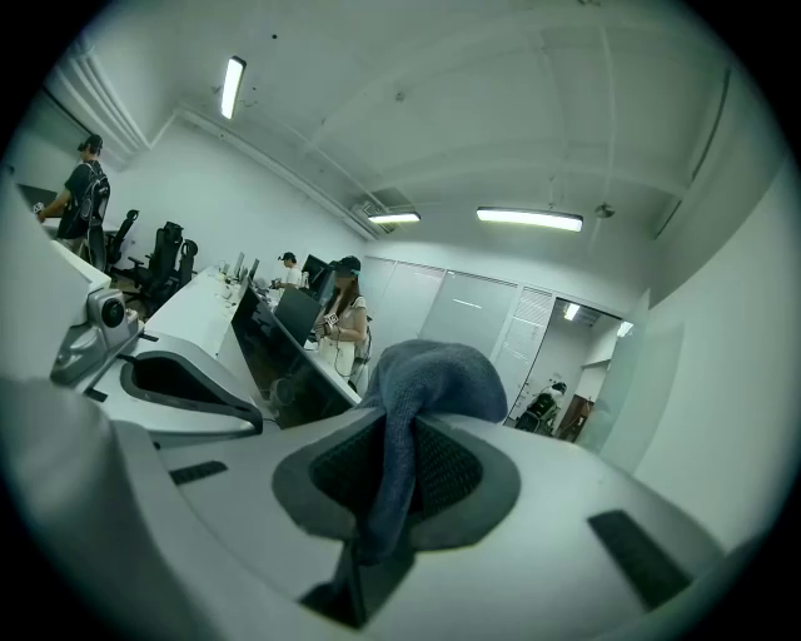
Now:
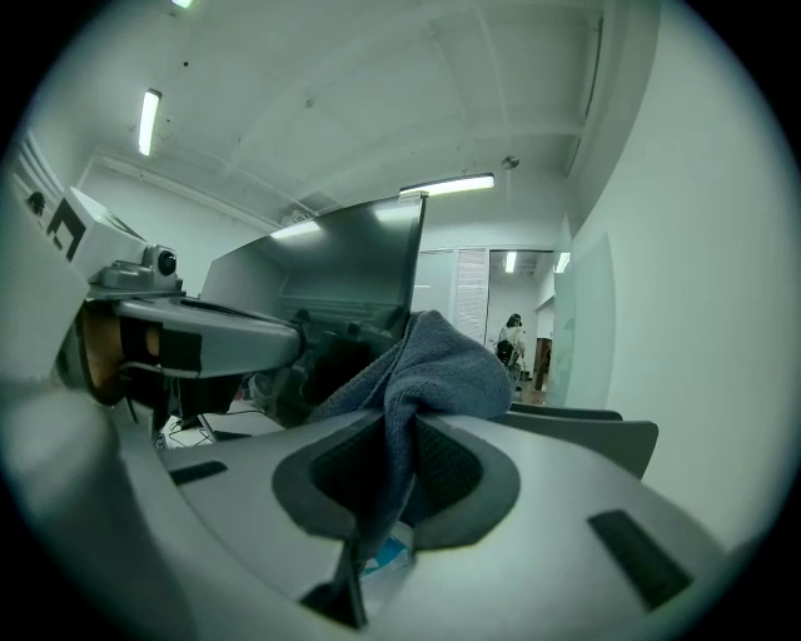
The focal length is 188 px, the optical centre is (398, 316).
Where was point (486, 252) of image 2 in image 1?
[552, 297]
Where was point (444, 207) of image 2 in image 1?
[521, 238]
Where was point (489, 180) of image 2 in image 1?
[577, 224]
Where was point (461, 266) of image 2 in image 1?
[522, 303]
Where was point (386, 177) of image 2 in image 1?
[466, 189]
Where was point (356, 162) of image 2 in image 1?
[438, 168]
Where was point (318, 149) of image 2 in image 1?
[402, 147]
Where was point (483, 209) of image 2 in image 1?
[561, 251]
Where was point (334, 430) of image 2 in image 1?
on the gripper
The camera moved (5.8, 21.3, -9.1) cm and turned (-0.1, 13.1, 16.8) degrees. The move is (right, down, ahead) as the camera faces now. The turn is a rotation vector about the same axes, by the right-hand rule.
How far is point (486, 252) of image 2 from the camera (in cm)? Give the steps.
In image 1: (552, 297)
Lens distortion: too large to triangulate
Estimated depth ≈ 247.7 cm
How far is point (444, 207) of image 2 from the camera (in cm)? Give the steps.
In image 1: (521, 238)
Lens distortion: too large to triangulate
Estimated depth ≈ 284.2 cm
